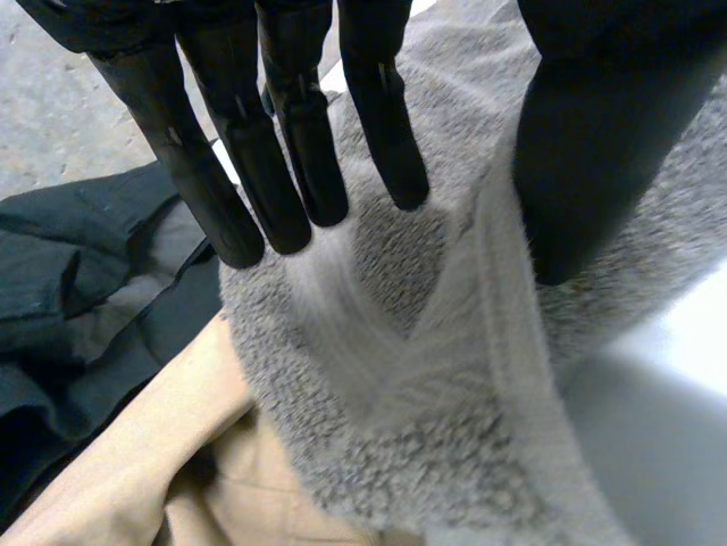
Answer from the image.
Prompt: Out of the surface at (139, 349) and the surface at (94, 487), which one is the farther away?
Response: surface at (139, 349)

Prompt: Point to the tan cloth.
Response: (170, 455)

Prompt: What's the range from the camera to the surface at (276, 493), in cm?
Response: 16.1

